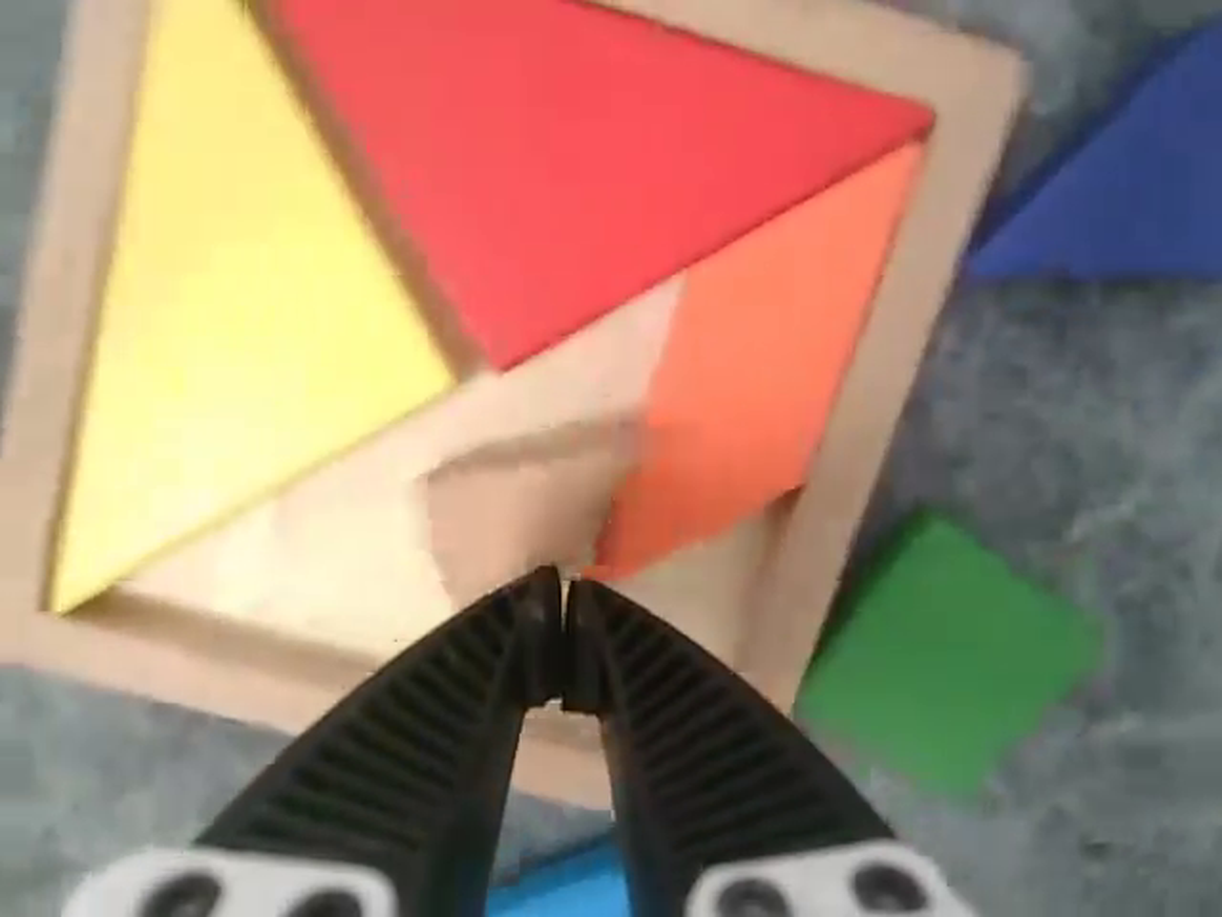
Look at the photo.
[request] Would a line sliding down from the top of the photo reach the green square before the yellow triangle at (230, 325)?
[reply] no
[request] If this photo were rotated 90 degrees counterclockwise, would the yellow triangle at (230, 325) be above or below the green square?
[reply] below
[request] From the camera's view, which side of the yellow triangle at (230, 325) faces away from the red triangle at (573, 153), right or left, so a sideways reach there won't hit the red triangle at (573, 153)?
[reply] left
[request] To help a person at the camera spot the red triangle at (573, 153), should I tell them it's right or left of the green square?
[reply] left
